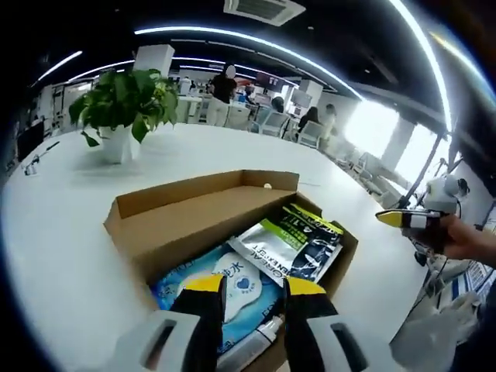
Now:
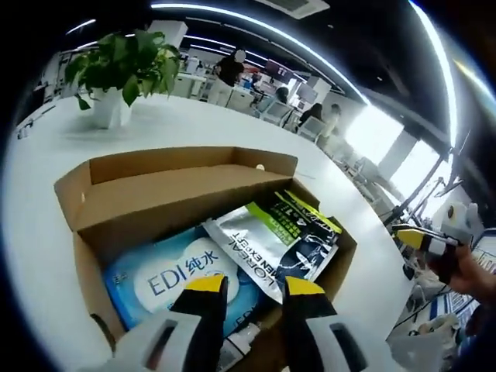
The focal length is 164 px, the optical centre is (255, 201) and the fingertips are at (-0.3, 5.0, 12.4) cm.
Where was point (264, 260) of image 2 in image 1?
[279, 264]
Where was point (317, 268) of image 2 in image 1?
[323, 266]
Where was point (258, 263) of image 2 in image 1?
[275, 266]
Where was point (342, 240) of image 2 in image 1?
[344, 240]
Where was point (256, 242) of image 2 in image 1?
[272, 250]
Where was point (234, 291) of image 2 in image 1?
[258, 290]
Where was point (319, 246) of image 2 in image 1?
[324, 247]
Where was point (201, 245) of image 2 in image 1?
[229, 258]
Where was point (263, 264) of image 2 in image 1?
[279, 267]
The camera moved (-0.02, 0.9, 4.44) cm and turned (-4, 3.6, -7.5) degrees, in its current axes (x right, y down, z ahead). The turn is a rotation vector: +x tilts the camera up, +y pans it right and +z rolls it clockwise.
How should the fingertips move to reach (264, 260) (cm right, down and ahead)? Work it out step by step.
Match in image 1: (279, 264)
Lens distortion: small
Without the rotation = (279, 264) rotated by (4, -3.6, 7.5) degrees = (261, 253)
Disparity in y = 253 - 260 = -7 px, too small to triangulate
Estimated depth: about 15.4 cm
Right of the camera: about 0.9 cm
Down from the camera: about 5.8 cm
Offset = (right, down, depth) - fingertips = (0.9, 5.8, 15.4) - (-0.3, 5.0, 12.4) = (1.2, 0.8, 3.0) cm
Is that point where the fingertips would close? no
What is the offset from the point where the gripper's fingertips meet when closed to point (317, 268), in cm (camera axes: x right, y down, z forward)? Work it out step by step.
Match in image 1: (323, 266)
Lens distortion: too large to triangulate
Estimated depth: about 16.8 cm
Right of the camera: about 7.1 cm
Down from the camera: about 7.7 cm
Offset = (right, down, depth) - fingertips = (7.1, 7.7, 16.8) - (-0.3, 5.0, 12.4) = (7.4, 2.7, 4.4) cm
Is that point where the fingertips would close? no
